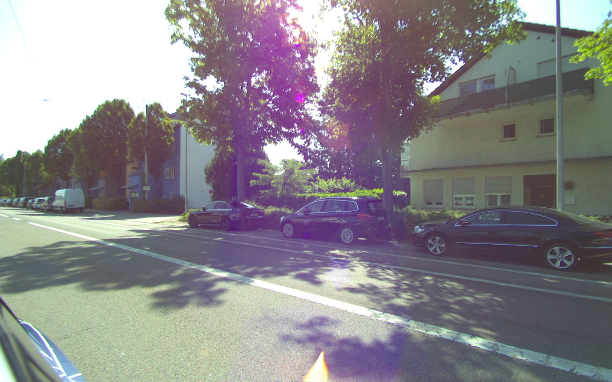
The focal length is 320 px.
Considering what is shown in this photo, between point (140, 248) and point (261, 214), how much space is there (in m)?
7.19

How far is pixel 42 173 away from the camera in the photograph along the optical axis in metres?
58.0

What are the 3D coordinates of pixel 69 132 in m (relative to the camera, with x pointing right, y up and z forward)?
(-39.52, 9.57, 54.11)

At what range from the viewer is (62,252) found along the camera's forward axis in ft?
27.6

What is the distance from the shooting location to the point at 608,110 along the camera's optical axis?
13697 mm

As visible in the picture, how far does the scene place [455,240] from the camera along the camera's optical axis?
28.3 ft

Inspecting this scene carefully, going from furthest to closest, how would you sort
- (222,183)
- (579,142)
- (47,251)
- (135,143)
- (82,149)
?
(82,149), (135,143), (222,183), (579,142), (47,251)

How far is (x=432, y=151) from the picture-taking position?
19.7 meters

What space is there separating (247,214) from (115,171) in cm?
3196

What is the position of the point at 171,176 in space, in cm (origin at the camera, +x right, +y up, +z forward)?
(-1470, 146, 3610)

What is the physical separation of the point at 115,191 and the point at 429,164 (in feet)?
136

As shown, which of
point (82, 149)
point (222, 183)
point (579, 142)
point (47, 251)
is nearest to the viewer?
point (47, 251)

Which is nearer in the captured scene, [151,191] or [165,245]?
[165,245]

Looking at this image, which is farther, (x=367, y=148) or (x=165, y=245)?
(x=367, y=148)

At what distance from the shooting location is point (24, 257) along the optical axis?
25.6 ft

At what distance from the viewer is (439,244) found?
875cm

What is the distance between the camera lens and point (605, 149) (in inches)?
541

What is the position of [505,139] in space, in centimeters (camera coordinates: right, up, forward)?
(1076, 260, 1675)

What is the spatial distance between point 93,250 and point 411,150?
18063 millimetres

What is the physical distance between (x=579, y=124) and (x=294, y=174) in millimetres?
15724

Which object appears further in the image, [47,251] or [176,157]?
[176,157]

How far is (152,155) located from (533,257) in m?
31.4

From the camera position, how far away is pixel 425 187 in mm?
20059
